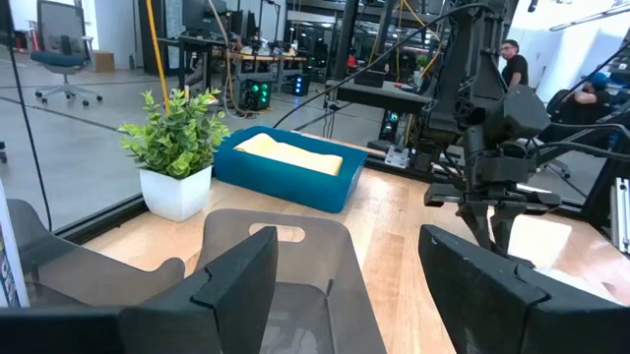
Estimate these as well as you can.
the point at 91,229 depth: 0.37 m
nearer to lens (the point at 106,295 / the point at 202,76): the point at 106,295
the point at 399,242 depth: 0.47 m
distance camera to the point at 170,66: 4.53 m
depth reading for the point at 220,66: 4.27 m
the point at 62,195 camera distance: 2.03 m
